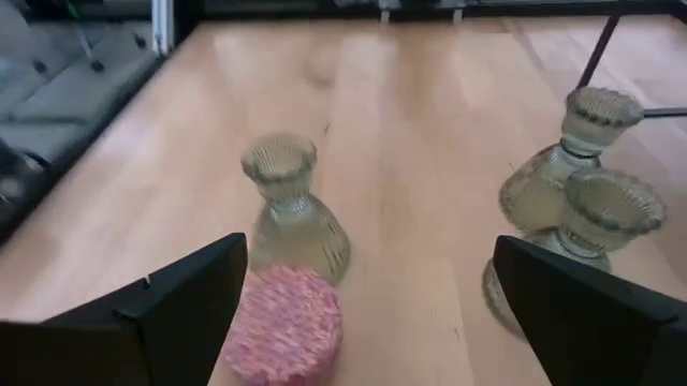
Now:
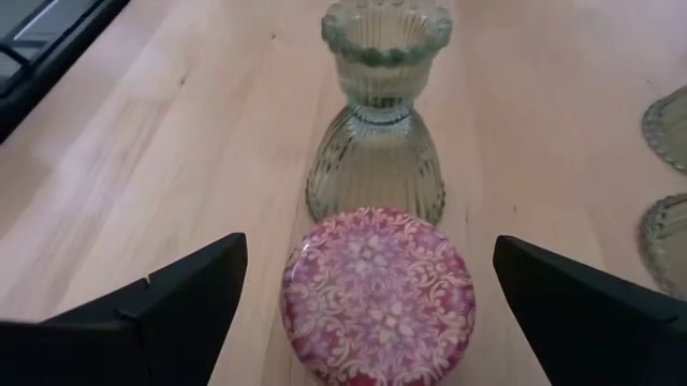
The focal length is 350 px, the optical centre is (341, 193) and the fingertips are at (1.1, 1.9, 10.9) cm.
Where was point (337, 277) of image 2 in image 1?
[255, 311]
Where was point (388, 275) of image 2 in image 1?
[286, 308]
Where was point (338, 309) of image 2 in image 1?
[252, 331]
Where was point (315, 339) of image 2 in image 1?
[235, 350]
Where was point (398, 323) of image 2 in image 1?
[289, 338]
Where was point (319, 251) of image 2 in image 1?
[246, 296]
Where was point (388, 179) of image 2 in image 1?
[303, 245]
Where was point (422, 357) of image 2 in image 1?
[301, 359]
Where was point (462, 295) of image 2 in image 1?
[331, 319]
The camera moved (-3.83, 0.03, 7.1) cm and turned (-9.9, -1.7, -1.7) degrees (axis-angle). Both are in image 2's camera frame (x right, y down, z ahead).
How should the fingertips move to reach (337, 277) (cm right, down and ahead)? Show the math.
Same point in image 1: (255, 311)
Lens distortion: small
Without the rotation = (255, 311) rotated by (9.9, 1.7, 1.7) degrees = (267, 244)
Parallax in x = 267 - 337 = -70 px
Pixels from centre = 267 - 341 = -74 px
Depth = (focal length · move right - pixels from centre · move ahead) / parallax = (350 · (-3.83) - (-74) · 7.1) / (-70) = (-1340.5 - (-525.4)) / (-70) = -815.1 / (-70) = 11.6 cm
Right of the camera = (x - centre x) · depth / focal length = (337 - 341) · 11.6 / 350 = -0.1 cm
Down from the camera = (y - centre y) · depth / focal length = (277 - 193) · 11.6 / 350 = 2.8 cm
Offset = (right, down, depth) - fingertips = (-0.1, 2.8, 11.6) - (1.1, 1.9, 10.9) = (-1.2, 0.9, 0.7) cm
If I closed now, would that point be between the fingertips? maybe
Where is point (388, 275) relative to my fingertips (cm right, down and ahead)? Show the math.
Same point in image 1: (286, 308)
Lens distortion: small
Without the rotation = (286, 308) rotated by (9.9, 1.7, 1.7) degrees = (296, 242)
Parallax in x = 296 - 388 = -92 px
Pixels from centre = 296 - 341 = -45 px
Depth = (focal length · move right - pixels from centre · move ahead) / parallax = (350 · (-3.83) - (-45) · 7.1) / (-92) = (-1340.5 - (-319.5)) / (-92) = -1021 / (-92) = 11.1 cm
Right of the camera = (x - centre x) · depth / focal length = (388 - 341) · 11.1 / 350 = 1.5 cm
Down from the camera = (y - centre y) · depth / focal length = (275 - 193) · 11.1 / 350 = 2.6 cm
Offset = (right, down, depth) - fingertips = (1.5, 2.6, 11.1) - (1.1, 1.9, 10.9) = (0.4, 0.7, 0.2) cm
If I closed now, would that point be between the fingertips? yes
